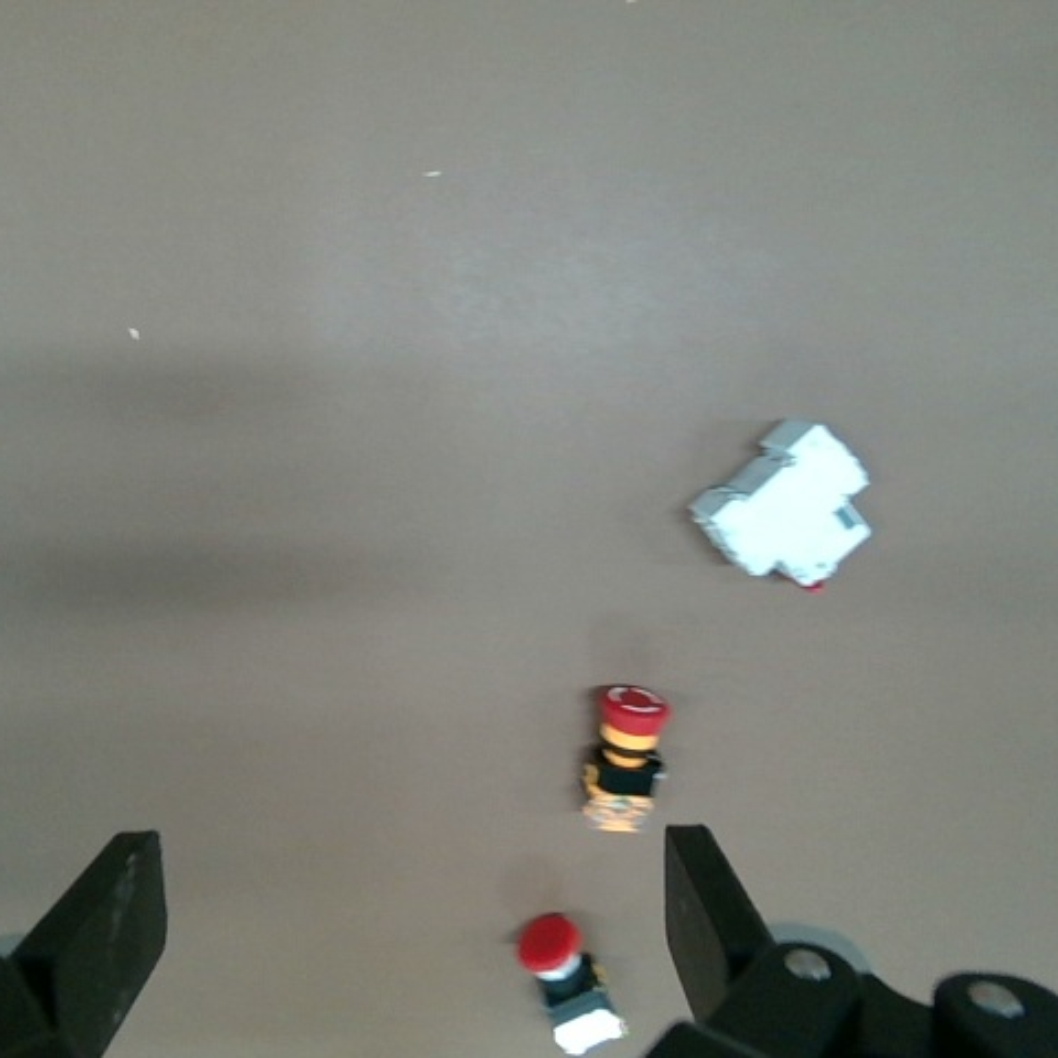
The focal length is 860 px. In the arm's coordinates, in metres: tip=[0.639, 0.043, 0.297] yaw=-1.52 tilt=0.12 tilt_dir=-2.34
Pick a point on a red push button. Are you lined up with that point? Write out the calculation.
Red push button: pixel (565, 975)
Where the gripper would land: (396, 530)
Gap right in the image ≈ 0.091 m
Gap up in the image ≈ -0.264 m
Image right, in the arm's axes = (cos(yaw), sin(yaw)) = (cos(-1.52), sin(-1.52)) = (0.051, -0.999)
Image up, in the arm's axes = (-sin(yaw), cos(yaw)) = (0.999, 0.051)
Move = gap right × image right + gap up × image up = 0.091 × (0.051, -0.999) + (-0.264) × (0.999, 0.051) = (-0.259, -0.104) m
New position = tip + move = (0.639, 0.043) + (-0.259, -0.104) = (0.380, -0.061) m
Length of the move = √((-0.259)² + (-0.104)²) = 0.279 m
Lined up (within 0.02 m)? 0.279 ≥ 0.02, so no
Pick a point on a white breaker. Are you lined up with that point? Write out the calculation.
White breaker: pixel (785, 503)
Where the gripper would land: (396, 530)
Gap right in the image ≈ 0.200 m
Gap up in the image ≈ 0.016 m
Image right, in the arm's axes = (cos(yaw), sin(yaw)) = (cos(-1.52), sin(-1.52)) = (0.051, -0.999)
Image up, in the arm's axes = (-sin(yaw), cos(yaw)) = (0.999, 0.051)
Move = gap right × image right + gap up × image up = 0.200 × (0.051, -0.999) + 0.016 × (0.999, 0.051) = (0.026, -0.199) m
New position = tip + move = (0.639, 0.043) + (0.026, -0.199) = (0.665, -0.156) m
Length of the move = √(0.026² + (-0.199)²) = 0.201 m
Lined up (within 0.02 m)? 0.201 ≥ 0.02, so no
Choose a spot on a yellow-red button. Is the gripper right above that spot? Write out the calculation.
Yellow-red button: pixel (624, 757)
Where the gripper would land: (396, 530)
Gap right in the image ≈ 0.122 m
Gap up in the image ≈ -0.126 m
Image right, in the arm's axes = (cos(yaw), sin(yaw)) = (cos(-1.52), sin(-1.52)) = (0.051, -0.999)
Image up, in the arm's axes = (-sin(yaw), cos(yaw)) = (0.999, 0.051)
Move = gap right × image right + gap up × image up = 0.122 × (0.051, -0.999) + (-0.126) × (0.999, 0.051) = (-0.120, -0.128) m
New position = tip + move = (0.639, 0.043) + (-0.120, -0.128) = (0.519, -0.085) m
Length of the move = √((-0.120)² + (-0.128)²) = 0.175 m
Lined up (within 0.02 m)? 0.175 ≥ 0.02, so no
